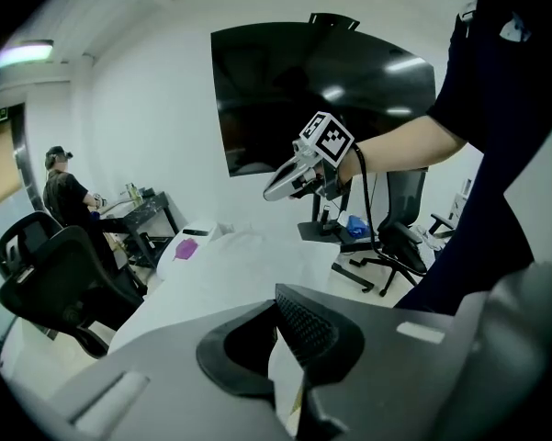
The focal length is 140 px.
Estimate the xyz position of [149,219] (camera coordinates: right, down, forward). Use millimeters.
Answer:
(-1073, -10, 931)

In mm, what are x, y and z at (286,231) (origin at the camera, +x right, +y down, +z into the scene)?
(97, 110, 1327)

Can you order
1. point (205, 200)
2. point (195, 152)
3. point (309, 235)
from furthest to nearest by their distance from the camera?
point (205, 200) > point (195, 152) > point (309, 235)

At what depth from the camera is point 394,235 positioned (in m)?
0.855

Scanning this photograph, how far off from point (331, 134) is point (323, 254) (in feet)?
0.910

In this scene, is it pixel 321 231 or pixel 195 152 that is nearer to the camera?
pixel 321 231

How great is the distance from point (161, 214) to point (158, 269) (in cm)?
66.9

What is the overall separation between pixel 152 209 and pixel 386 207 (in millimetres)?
2183

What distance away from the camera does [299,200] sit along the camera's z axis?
3.815ft

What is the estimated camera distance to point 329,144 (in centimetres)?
19.8

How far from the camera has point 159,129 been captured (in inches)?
32.29

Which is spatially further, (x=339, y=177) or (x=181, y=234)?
(x=181, y=234)

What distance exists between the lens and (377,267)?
3.899 feet

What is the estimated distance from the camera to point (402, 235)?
746 mm

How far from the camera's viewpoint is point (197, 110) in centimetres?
78.1

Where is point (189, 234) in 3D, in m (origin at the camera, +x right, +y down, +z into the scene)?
(-0.732, 0.122, 1.062)

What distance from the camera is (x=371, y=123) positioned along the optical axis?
0.494m

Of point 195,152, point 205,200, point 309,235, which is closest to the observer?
point 309,235

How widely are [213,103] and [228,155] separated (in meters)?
0.621

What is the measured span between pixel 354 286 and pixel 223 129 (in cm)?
143.7

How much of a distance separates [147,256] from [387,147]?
1.554 metres

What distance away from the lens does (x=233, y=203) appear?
118.1 centimetres
